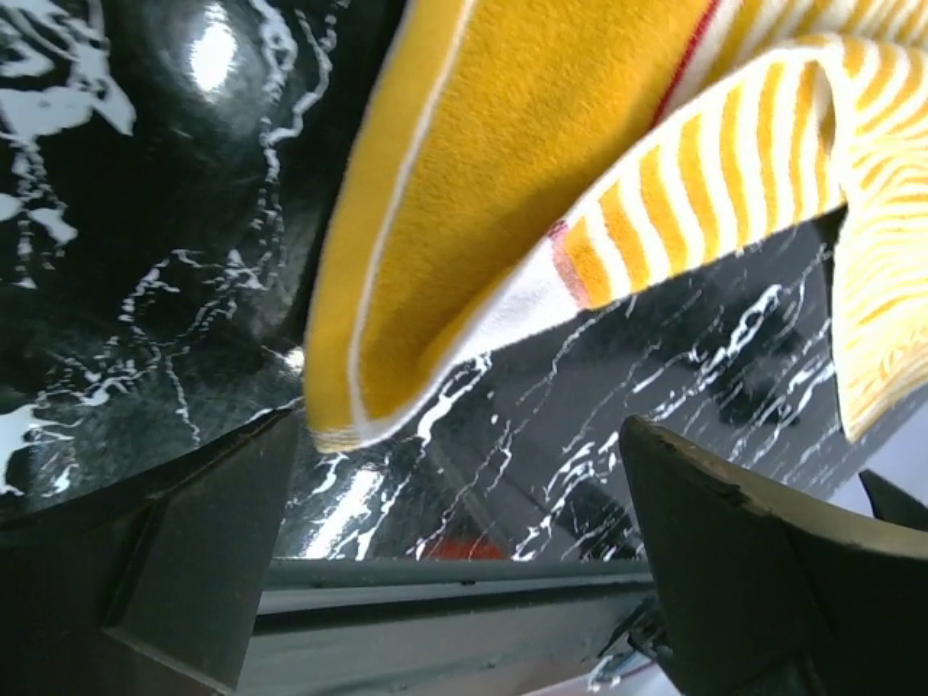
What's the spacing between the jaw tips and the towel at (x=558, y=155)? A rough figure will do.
roughly 3 in
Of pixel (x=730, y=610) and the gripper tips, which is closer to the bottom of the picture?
pixel (x=730, y=610)
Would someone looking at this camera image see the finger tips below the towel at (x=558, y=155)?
yes
